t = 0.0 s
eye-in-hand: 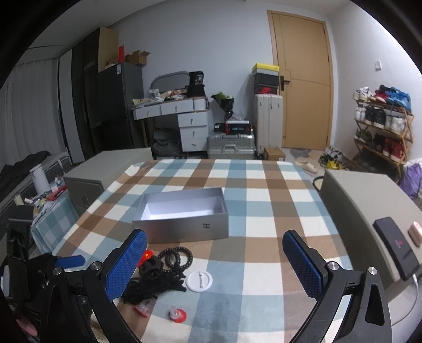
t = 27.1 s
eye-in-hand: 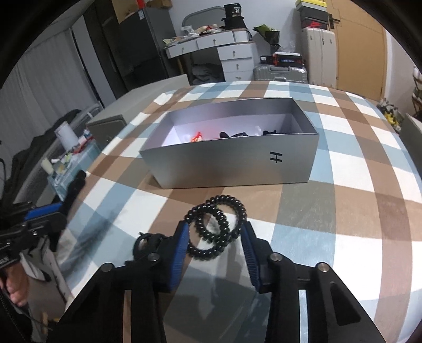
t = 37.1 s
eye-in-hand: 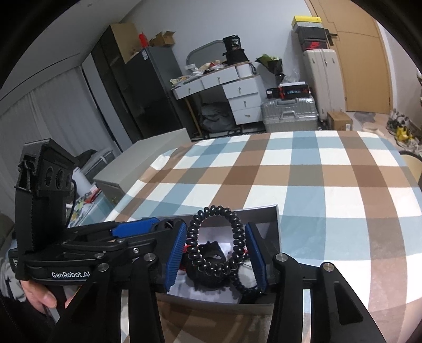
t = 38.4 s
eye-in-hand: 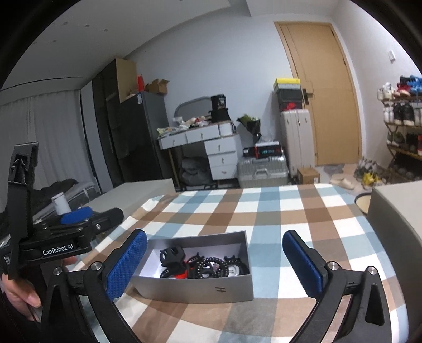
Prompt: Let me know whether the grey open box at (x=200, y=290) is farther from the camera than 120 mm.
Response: Yes.

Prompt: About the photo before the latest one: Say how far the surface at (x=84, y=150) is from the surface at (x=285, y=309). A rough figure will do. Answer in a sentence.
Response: The 3D distance between the surface at (x=84, y=150) and the surface at (x=285, y=309) comes to 3591 mm.

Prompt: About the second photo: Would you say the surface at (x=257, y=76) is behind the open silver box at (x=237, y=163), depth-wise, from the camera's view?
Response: Yes.

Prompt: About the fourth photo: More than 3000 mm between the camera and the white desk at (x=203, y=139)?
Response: No.

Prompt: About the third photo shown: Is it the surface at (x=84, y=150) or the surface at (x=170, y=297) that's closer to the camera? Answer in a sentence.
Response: Comparing the surface at (x=84, y=150) and the surface at (x=170, y=297), the smaller distance from the camera belongs to the surface at (x=170, y=297).

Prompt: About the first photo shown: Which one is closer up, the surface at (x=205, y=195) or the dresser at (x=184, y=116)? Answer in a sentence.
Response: Of the surface at (x=205, y=195) and the dresser at (x=184, y=116), the one in front from the camera's view is the surface at (x=205, y=195).

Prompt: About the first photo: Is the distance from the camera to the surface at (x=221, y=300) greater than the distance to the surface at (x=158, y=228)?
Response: No.

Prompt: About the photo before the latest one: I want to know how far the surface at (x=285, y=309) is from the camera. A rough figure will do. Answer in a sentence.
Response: The surface at (x=285, y=309) is at a depth of 43 mm.

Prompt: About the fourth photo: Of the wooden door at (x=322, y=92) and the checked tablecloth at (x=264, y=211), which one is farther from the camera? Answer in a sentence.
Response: Comparing the checked tablecloth at (x=264, y=211) with the wooden door at (x=322, y=92), the object at greater depth is the wooden door.

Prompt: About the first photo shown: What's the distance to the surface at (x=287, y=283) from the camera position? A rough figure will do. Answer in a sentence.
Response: The surface at (x=287, y=283) has a depth from the camera of 206 mm.

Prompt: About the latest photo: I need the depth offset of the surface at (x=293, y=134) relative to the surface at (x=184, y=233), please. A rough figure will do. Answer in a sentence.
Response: The camera's distance to the surface at (x=293, y=134) is greater than its distance to the surface at (x=184, y=233) by 1022 mm.

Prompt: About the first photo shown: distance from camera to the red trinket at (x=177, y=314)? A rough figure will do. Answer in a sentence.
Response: Judging by eye, the red trinket at (x=177, y=314) is 168 mm from the camera.

